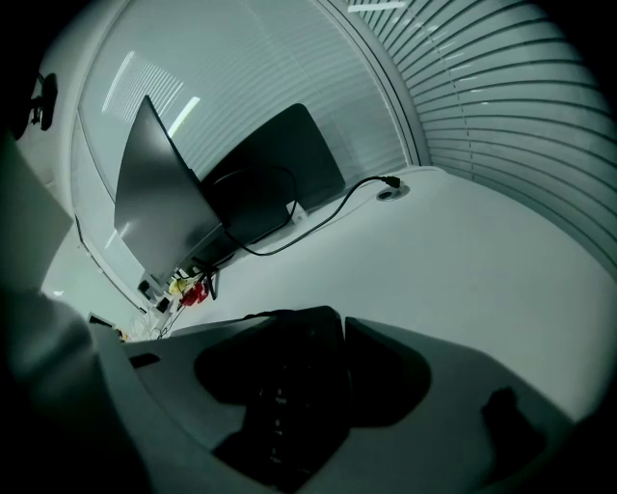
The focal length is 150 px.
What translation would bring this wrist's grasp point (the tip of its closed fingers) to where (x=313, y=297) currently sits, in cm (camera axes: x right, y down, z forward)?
(1.0, 0.6, 6.3)

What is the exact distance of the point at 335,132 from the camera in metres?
0.319

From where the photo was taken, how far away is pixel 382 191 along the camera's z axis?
280mm

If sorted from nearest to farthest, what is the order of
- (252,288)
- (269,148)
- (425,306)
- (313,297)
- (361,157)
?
(425,306)
(313,297)
(252,288)
(269,148)
(361,157)

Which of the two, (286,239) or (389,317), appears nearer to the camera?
(389,317)

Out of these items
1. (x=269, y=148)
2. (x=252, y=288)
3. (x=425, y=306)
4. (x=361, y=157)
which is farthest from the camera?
(x=361, y=157)

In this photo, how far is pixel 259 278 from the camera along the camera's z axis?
0.898 ft

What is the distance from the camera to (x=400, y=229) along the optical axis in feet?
0.581

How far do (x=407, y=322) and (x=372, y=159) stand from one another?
40.5cm

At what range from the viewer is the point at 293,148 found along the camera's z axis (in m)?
0.295

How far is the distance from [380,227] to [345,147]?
0.273 meters

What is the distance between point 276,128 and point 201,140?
281mm

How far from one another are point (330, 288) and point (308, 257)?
0.086 metres

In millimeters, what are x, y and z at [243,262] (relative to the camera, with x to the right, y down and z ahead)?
(-189, 41, 387)

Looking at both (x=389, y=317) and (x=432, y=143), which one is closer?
(x=389, y=317)

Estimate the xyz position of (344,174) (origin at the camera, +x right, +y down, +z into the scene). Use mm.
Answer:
(94, -207, 378)

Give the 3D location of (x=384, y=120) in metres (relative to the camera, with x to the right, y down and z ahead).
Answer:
(0.190, -0.333, 0.284)

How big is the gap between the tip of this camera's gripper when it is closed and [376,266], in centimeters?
10.0

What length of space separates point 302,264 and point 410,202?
206mm

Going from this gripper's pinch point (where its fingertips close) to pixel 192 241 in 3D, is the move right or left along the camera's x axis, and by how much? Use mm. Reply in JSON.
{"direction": "left", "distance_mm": 272}

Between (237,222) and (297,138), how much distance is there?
28.9cm

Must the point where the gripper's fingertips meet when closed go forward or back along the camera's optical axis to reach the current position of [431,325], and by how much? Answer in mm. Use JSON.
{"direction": "back", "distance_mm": 24}

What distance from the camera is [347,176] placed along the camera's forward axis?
1.248 ft

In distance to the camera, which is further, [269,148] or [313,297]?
[269,148]

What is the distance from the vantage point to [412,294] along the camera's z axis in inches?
4.32

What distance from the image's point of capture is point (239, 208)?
389 mm

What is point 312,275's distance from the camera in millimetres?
202
